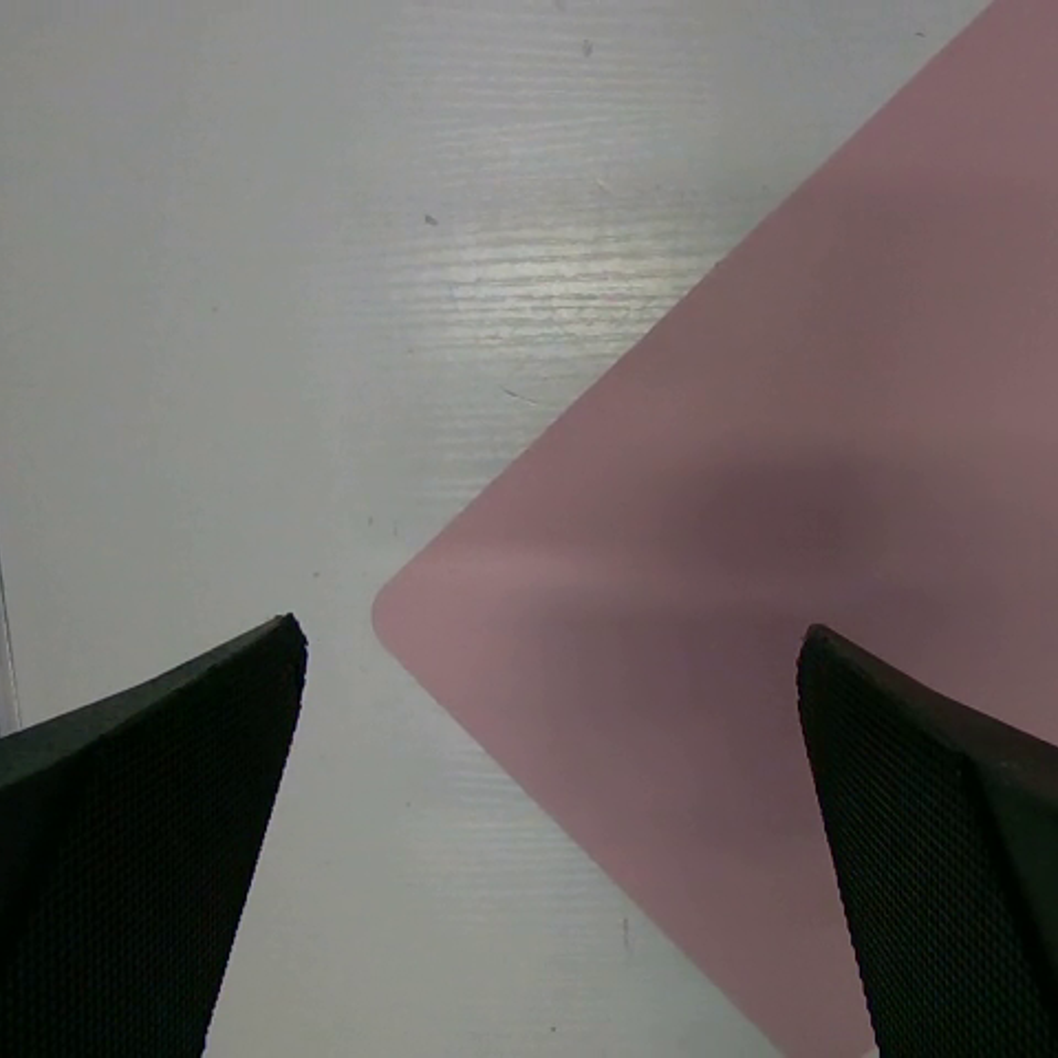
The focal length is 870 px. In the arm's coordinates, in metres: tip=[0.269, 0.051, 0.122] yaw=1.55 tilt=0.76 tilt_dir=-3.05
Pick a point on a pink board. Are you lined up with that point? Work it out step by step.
Pink board: at (962, 419)
Where the gripper would land if lowered vertically: (601, 545)
Error right in the picture ≈ 0.103 m
Error up in the picture ≈ 0.038 m
Picture right, in the arm's axes = (cos(yaw), sin(yaw)) = (cos(1.55), sin(1.55)) = (0.021, 1.000)
Picture up, in the arm's axes = (-sin(yaw), cos(yaw)) = (-1.000, 0.021)
Move = error right · picture right + error up · picture up = 0.103 · (0.021, 1.000) + 0.038 · (-1.000, 0.021) = (-0.036, 0.104) m
Goal = tip + move = (0.269, 0.051) + (-0.036, 0.104) = (0.233, 0.155) m
Distance to move = √((-0.036)² + 0.104²) = 0.110 m
Lined up (within 0.02 m)? 0.110 ≥ 0.02, so no
